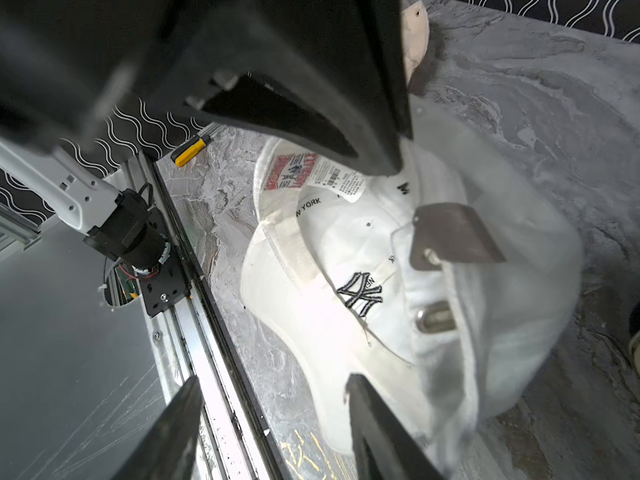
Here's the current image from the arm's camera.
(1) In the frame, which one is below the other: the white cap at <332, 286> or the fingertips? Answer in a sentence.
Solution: In the frame, the fingertips are below the white cap at <332, 286>.
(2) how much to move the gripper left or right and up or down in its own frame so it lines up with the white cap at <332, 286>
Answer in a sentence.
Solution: The sideways and vertical offset from the gripper's axis to the white cap at <332, 286> is 4.7 cm right and 7.6 cm down.
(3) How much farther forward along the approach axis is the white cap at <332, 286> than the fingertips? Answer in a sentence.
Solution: The remaining forward travel before the fingers are even with the white cap at <332, 286> is 15.1 cm.
